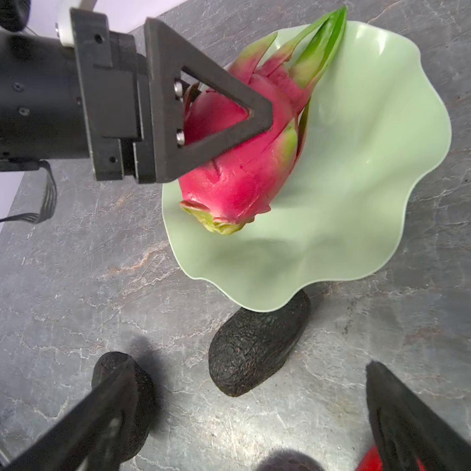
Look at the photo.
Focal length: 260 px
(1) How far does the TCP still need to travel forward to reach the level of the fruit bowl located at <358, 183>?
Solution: 15.1 cm
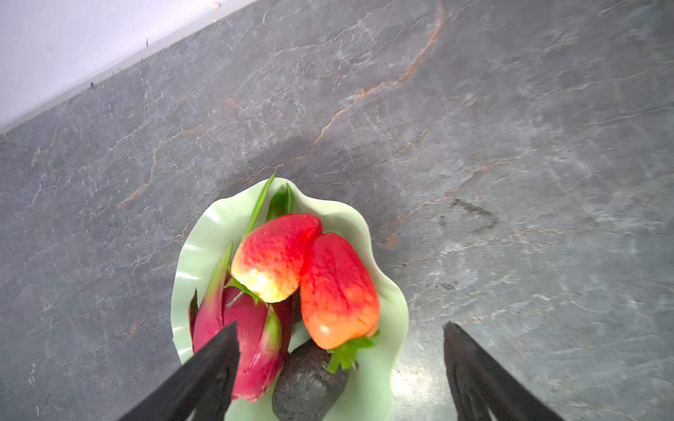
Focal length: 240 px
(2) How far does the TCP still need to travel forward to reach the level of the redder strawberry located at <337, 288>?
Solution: 5.6 cm
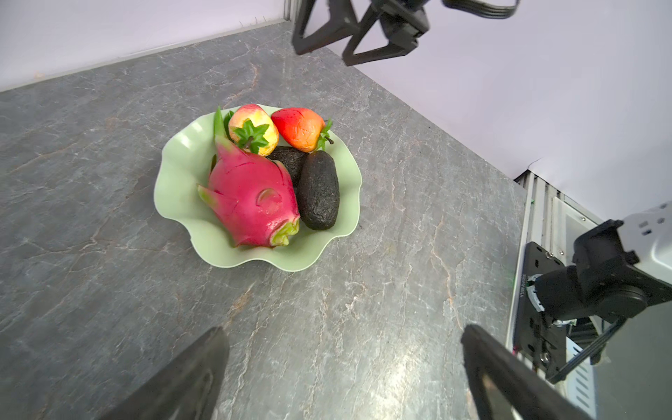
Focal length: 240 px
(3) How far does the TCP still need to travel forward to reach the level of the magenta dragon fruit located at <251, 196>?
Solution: 14.7 cm
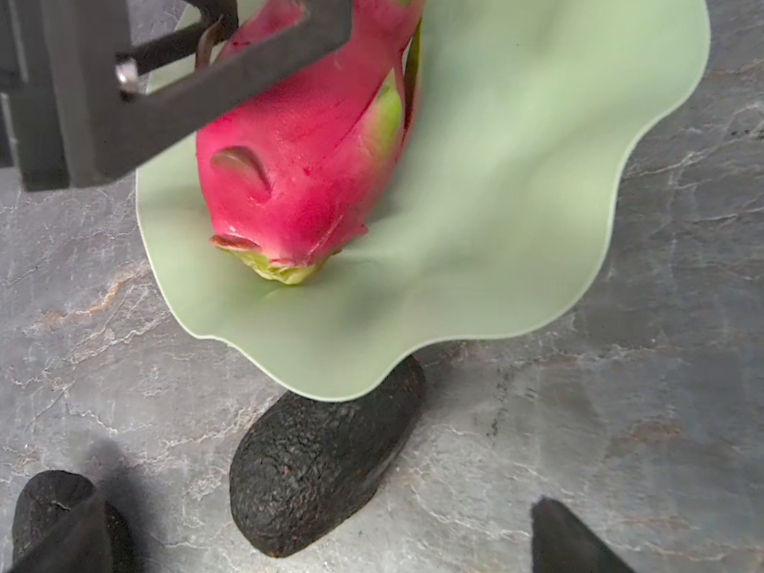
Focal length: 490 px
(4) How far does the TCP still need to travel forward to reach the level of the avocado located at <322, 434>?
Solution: 6.8 cm
